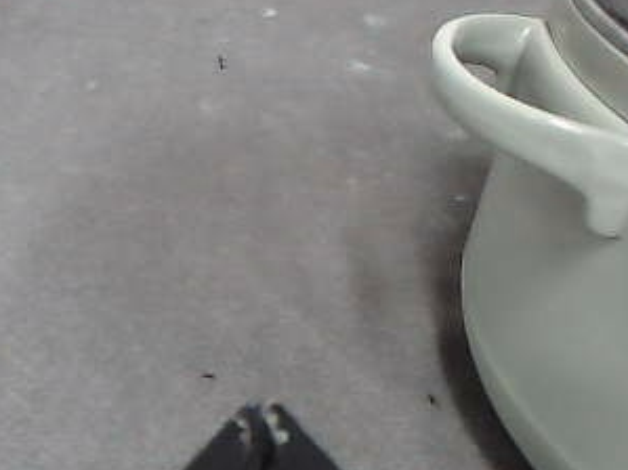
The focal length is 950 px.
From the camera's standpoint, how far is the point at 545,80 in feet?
0.80

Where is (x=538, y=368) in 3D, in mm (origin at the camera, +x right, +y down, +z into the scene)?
(58, 35, 252)

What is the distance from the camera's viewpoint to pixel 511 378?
264 millimetres

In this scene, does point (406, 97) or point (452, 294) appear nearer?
point (452, 294)

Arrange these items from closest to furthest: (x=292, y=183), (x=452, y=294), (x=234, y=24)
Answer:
(x=452, y=294), (x=292, y=183), (x=234, y=24)

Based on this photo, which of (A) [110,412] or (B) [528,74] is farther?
(A) [110,412]

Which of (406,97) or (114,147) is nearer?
(114,147)

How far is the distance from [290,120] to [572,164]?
0.862ft

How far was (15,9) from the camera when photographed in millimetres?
534

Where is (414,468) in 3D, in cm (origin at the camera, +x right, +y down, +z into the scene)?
(3.0, 7.0, 28.5)

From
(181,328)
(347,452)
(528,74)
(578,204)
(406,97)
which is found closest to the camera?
(578,204)

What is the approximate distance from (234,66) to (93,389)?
256 mm

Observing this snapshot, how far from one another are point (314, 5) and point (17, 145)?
0.25m

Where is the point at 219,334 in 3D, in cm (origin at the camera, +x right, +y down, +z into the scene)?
(-3.2, 3.4, 32.3)

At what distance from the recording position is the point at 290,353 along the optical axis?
320 millimetres

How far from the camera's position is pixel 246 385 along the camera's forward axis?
0.998ft

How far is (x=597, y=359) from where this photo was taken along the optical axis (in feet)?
0.76

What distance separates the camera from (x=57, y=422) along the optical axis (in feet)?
0.92

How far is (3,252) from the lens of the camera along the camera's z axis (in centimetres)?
34.4

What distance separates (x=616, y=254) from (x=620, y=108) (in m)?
0.03

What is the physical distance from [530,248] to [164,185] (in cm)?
19.0

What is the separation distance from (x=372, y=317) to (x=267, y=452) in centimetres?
22.9

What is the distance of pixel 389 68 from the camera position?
528 millimetres
